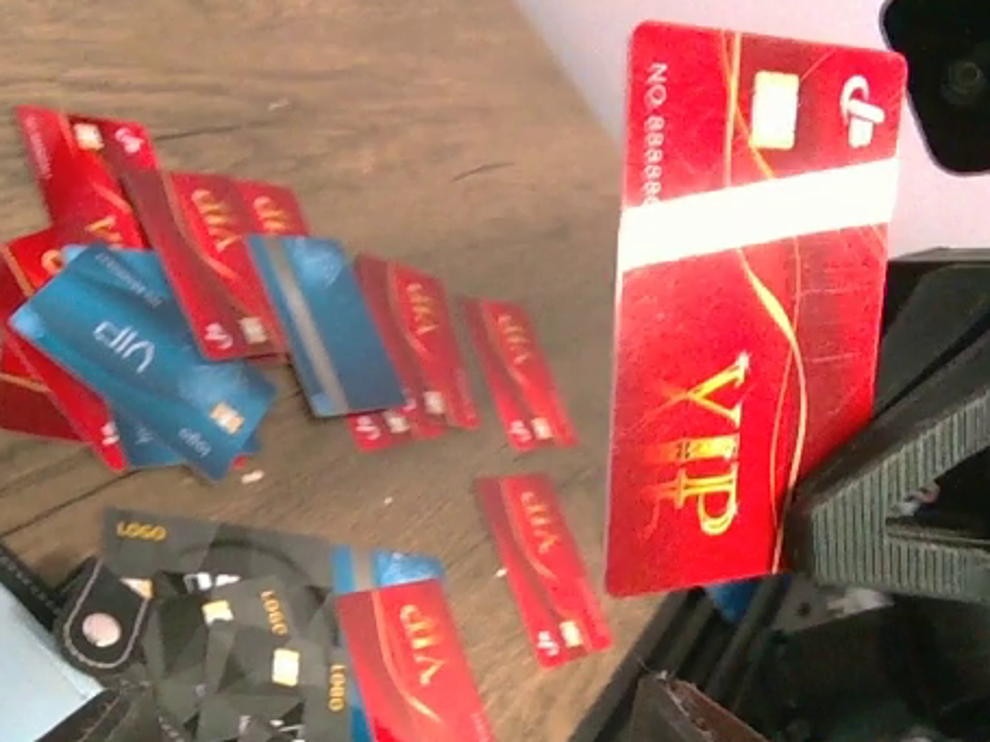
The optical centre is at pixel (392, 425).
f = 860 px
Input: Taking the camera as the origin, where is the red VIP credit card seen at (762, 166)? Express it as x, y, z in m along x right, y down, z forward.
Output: (0.057, -0.040, 0.130)
